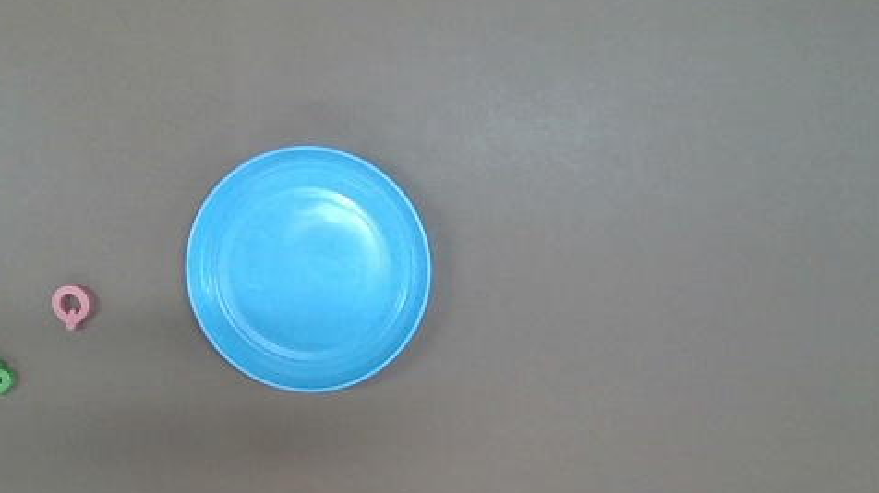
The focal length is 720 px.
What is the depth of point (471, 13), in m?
0.559
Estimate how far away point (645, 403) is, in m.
0.613
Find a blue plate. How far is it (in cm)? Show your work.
Position in the image: (311, 268)
Edge pixels: (185, 269), (431, 269)
Span in the image = 431 − 185 = 246 px
True span ≈ 19.8 cm
Distance from the camera = focal length × true span ÷ span in the image = 720 × 19.8 ÷ 246 = 58.0 cm
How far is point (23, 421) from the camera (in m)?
0.636
